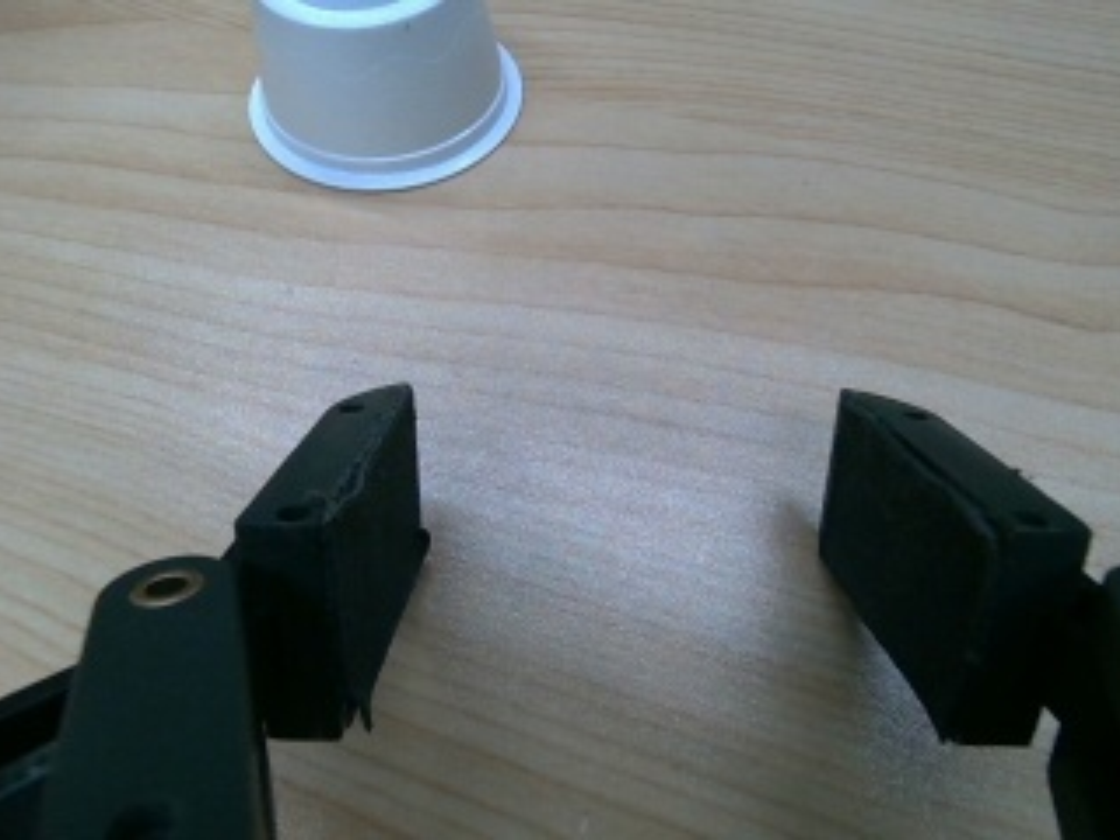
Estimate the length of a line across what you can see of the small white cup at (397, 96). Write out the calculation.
Physical size ≈ 5.0 cm
Edge pixels: (253, 96), (519, 96)
Apparent size = 519 - 253 = 266 px
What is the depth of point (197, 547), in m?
0.106
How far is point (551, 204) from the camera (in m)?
0.138
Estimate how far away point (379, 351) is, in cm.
12.2
